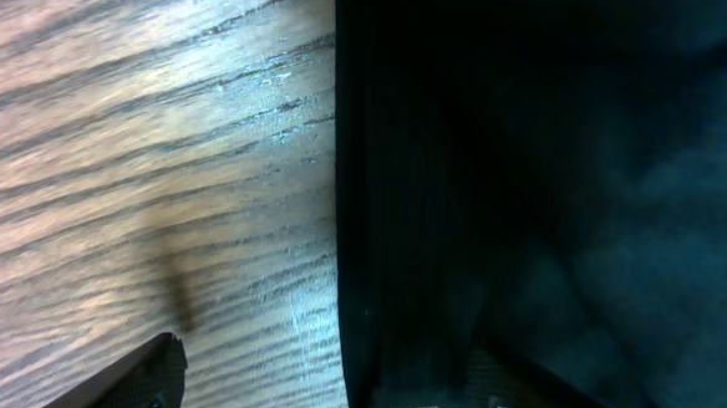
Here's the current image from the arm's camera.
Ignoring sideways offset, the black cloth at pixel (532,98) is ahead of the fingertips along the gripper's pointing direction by 0.7 cm.
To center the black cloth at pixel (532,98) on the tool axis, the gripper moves 4.0 cm right and 5.8 cm up.
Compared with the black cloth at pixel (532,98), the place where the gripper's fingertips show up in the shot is lower.
